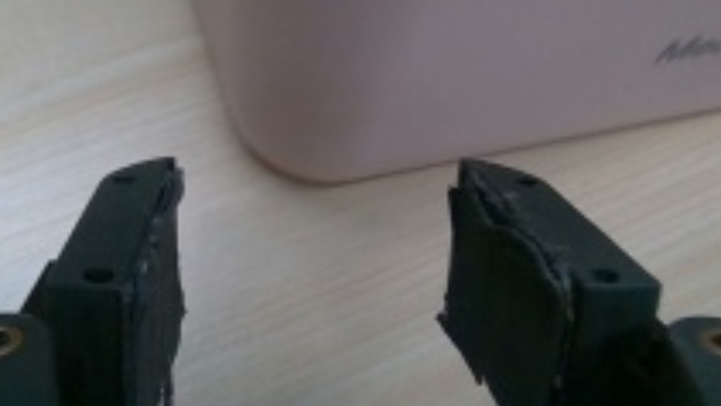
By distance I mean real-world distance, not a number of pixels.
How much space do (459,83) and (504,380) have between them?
0.064 meters

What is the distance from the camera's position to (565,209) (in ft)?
0.310

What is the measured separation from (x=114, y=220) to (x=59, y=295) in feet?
0.050

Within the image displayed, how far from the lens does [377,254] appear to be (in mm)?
158

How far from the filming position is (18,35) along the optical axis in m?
0.165

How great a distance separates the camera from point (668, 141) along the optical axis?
0.190 m

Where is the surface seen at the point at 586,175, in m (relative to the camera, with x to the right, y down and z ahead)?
(0.051, -0.006, 0.180)

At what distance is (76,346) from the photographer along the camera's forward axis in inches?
2.80

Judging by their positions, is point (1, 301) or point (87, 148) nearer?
point (1, 301)

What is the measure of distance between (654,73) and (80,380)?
0.446 ft

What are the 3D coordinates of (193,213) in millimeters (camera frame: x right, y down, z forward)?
(-35, 2, 153)

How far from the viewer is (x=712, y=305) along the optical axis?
0.557 ft

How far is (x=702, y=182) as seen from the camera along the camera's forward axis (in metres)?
0.186

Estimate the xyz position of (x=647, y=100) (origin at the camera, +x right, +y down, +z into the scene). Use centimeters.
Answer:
(6.4, -2.3, 17.7)

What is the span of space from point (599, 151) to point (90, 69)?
0.397 ft

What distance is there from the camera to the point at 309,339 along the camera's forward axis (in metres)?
0.145

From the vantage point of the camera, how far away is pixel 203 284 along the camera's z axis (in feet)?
0.479

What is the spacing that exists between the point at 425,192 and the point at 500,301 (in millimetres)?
75

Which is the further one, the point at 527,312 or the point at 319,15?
the point at 319,15

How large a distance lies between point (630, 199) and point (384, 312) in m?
0.067

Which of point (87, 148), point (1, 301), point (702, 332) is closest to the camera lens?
point (702, 332)

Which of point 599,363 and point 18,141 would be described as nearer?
point 599,363

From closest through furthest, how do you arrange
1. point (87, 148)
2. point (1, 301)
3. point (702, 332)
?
1. point (702, 332)
2. point (1, 301)
3. point (87, 148)
